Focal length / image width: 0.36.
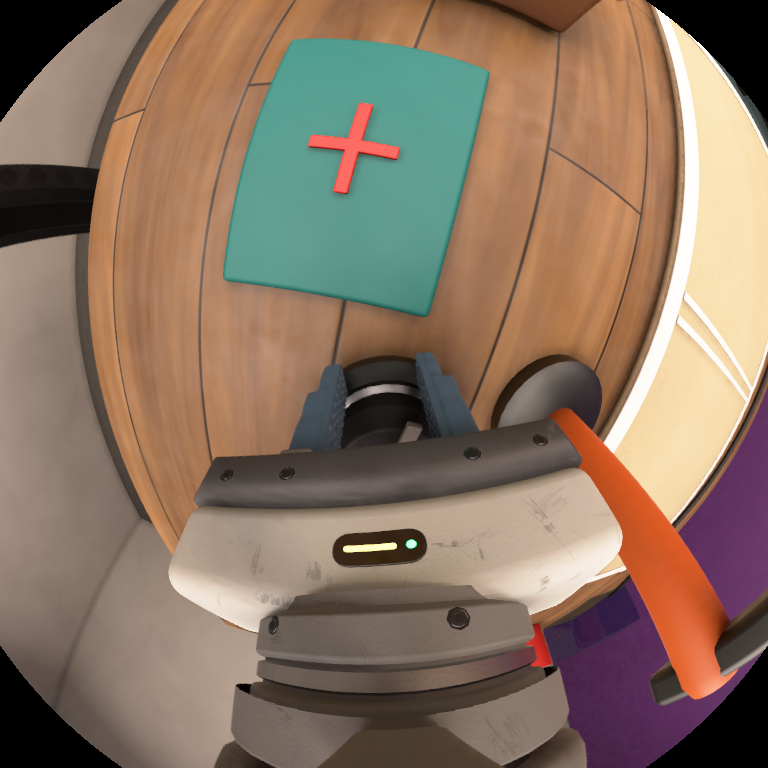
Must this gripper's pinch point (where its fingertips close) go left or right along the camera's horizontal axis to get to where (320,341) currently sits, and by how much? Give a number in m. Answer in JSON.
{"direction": "left", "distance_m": 0.038}

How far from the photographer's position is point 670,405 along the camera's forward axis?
7.45 inches

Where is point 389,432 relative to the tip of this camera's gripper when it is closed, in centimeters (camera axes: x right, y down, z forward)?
(0.5, 3.1, -2.2)

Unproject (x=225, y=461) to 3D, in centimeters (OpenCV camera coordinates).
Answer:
(-5.1, 2.5, 7.7)

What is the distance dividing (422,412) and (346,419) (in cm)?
4.2

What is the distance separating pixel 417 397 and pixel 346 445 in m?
0.05

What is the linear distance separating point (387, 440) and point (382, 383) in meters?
0.04

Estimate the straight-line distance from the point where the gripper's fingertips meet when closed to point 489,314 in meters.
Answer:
0.08

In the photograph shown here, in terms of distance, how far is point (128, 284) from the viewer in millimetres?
143

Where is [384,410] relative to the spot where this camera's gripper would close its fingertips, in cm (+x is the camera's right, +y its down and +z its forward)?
(0.2, 2.0, -1.7)

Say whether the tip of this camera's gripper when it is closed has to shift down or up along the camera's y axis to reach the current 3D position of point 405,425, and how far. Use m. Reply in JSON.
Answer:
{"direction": "down", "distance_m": 0.028}

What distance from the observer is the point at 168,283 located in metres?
0.15

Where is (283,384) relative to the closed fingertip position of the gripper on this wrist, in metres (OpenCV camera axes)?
(-0.067, 0.007, 0.019)

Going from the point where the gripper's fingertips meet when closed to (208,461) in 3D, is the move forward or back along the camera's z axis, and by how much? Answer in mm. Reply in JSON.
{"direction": "forward", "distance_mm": 51}

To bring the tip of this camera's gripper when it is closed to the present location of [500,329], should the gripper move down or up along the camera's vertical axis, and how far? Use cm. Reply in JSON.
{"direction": "up", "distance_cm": 2.9}

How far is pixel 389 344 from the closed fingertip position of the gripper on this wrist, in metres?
0.02

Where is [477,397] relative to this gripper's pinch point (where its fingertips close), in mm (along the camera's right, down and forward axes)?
(68, 16, 27)

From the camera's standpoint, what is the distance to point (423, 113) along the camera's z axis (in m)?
0.10

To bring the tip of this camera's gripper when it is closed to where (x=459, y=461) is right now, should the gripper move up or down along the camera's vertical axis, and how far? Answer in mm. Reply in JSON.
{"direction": "down", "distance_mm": 26}

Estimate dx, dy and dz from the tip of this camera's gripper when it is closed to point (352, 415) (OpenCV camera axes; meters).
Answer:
(-0.015, 0.023, -0.013)
